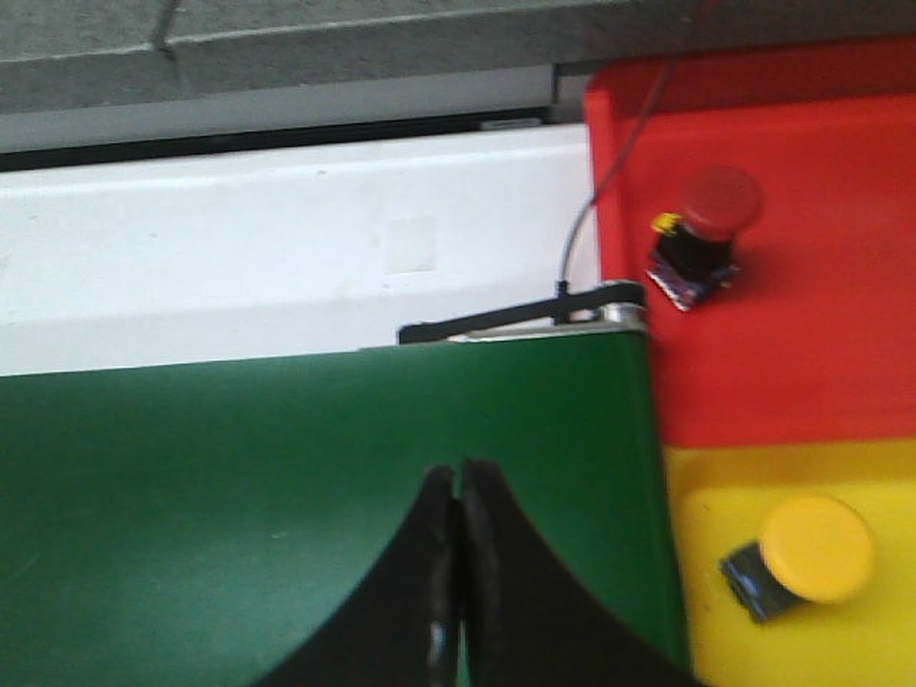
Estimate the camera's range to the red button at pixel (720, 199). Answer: roughly 314 mm
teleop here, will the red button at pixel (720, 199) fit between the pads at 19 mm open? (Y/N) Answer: N
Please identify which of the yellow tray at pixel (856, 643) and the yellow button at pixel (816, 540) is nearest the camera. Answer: the yellow button
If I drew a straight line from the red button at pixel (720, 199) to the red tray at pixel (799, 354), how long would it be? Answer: roughly 95 mm
